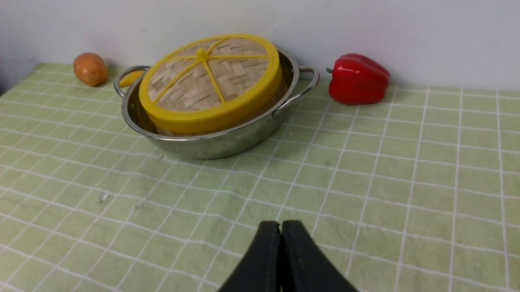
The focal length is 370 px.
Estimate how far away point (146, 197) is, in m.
0.52
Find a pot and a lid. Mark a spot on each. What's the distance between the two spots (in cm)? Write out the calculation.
Pot: pixel (221, 144), depth ≈ 50.0 cm
Lid: pixel (206, 85), depth ≈ 52.3 cm
Difference in the image plane ≈ 8.7 cm
Depth difference = 52.3 − 50.0 = 2.3 cm
Distance = √(difference in the image plane² + depth difference²) = √(8.7² + 2.3²) = 9.0 cm
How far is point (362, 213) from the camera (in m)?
0.44
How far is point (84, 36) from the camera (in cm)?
80.8
